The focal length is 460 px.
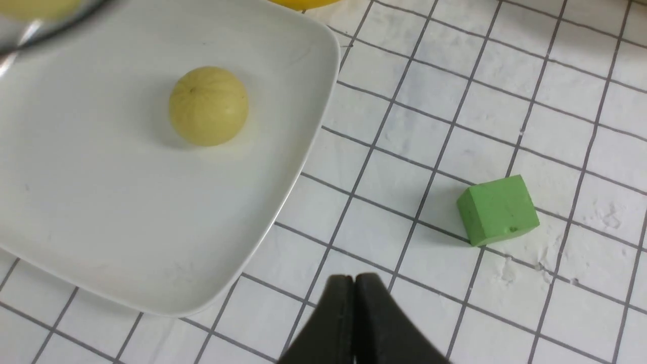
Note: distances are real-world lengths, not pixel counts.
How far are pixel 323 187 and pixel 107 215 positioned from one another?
0.495 ft

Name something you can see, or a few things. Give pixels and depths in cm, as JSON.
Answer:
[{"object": "green cube", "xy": [498, 210], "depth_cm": 28.4}, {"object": "plate", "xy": [101, 212], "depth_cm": 32.1}]

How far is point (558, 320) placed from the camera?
0.296 meters

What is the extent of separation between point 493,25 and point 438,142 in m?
0.114

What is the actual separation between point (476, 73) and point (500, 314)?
0.180m

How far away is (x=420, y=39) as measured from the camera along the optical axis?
0.366 meters

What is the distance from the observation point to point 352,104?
0.349 metres

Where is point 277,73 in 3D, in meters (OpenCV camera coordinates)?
(-0.042, -0.089, 0.349)

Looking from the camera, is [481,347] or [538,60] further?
[538,60]

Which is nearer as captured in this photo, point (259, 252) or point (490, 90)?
point (259, 252)

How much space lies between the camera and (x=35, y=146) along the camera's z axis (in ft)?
1.109

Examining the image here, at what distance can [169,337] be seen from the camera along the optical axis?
298mm

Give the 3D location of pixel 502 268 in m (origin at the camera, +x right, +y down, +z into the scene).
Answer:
(0.113, 0.052, 0.307)

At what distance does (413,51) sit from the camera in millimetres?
362

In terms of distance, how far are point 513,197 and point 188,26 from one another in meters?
0.275

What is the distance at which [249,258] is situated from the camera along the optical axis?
29.3 cm

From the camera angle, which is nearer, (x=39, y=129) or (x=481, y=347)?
(x=481, y=347)

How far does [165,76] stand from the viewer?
0.353m
